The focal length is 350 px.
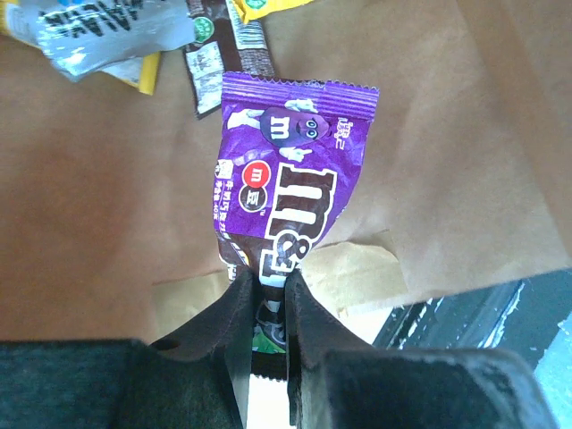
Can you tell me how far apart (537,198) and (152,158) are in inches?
11.76

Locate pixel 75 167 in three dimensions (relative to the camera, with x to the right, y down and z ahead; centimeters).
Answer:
(-15.1, -3.5, 24.1)

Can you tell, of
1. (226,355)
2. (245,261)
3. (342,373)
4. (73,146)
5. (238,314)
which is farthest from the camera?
(73,146)

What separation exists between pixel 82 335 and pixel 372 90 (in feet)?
0.850

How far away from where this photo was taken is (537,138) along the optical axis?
0.270 meters

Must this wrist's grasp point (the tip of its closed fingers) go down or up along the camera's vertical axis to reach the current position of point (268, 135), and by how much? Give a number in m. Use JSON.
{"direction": "up", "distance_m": 0.057}

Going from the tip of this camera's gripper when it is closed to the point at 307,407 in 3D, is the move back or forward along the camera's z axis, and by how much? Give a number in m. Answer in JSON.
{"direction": "back", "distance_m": 0.094}

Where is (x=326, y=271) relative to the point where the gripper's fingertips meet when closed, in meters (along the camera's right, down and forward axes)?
(0.036, 0.016, 0.119)

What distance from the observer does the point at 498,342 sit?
0.279 metres

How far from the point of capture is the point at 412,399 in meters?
0.030

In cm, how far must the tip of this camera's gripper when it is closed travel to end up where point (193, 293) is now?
13.2

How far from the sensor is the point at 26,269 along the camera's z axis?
24.6cm

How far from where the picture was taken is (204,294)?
0.852ft

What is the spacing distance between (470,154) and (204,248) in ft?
0.708

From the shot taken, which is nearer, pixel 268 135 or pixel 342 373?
pixel 342 373

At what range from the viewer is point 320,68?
0.247 meters

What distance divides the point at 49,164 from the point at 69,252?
63 mm

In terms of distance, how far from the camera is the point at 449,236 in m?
0.274

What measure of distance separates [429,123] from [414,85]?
0.031 metres

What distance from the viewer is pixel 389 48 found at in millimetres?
247

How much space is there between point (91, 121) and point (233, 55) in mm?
109

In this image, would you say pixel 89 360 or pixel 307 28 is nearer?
pixel 89 360

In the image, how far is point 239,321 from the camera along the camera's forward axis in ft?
0.294

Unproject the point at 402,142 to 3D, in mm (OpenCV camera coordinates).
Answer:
(85, -57, 262)

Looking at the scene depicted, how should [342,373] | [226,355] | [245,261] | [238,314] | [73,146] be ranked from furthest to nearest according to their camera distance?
[73,146] → [245,261] → [238,314] → [226,355] → [342,373]

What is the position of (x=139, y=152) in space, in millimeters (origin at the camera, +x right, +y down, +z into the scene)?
(-106, -46, 244)
